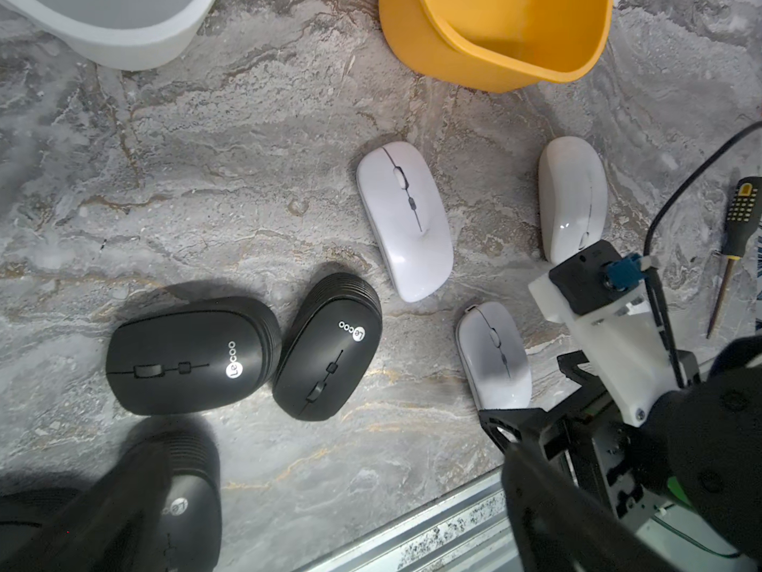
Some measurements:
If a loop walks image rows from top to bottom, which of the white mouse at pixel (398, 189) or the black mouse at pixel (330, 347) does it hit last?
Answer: the black mouse
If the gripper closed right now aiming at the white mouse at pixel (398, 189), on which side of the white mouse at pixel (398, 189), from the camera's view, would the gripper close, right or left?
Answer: left
